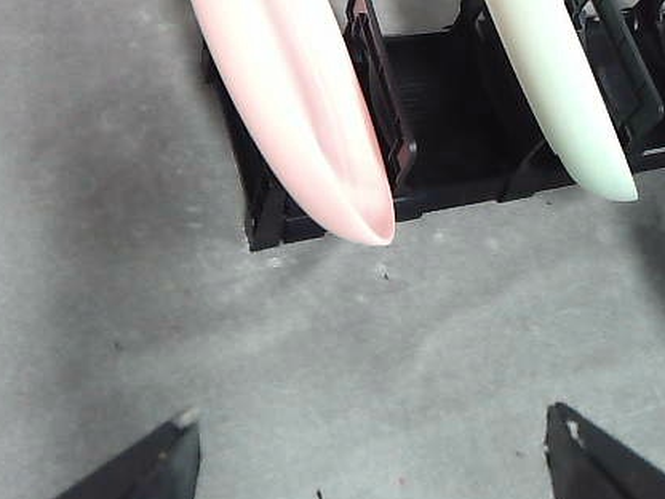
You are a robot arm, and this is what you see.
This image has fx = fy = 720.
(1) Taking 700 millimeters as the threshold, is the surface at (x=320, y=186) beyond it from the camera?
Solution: No
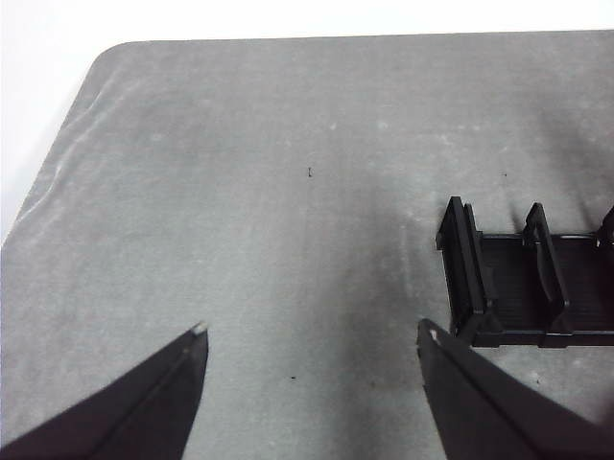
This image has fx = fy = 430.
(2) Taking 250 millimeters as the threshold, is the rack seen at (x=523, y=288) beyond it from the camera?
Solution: Yes
